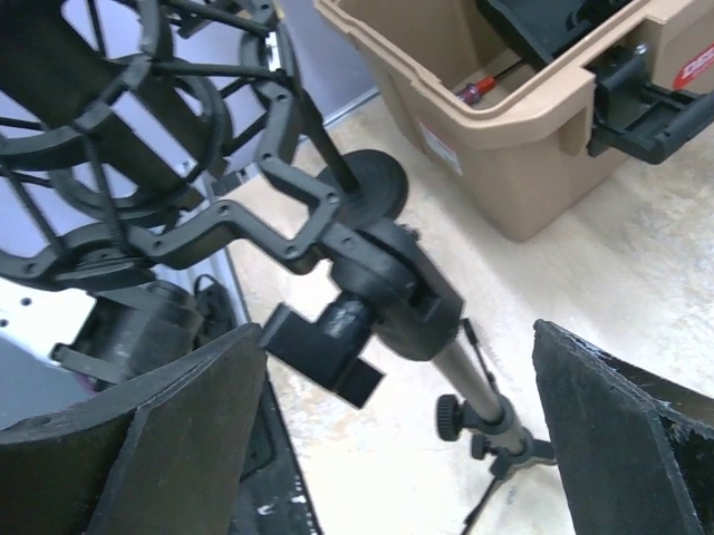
the red label near 702,61 ahead of fingertips along the gripper's pointing direction: 29 centimetres
L/R of the tan case near 508,144 w.r.t. gripper: right
the red label near 702,61 lateral offset from jaws: right: 24 centimetres
fingertips to the tan case near 508,144 along approach axis: 16 centimetres
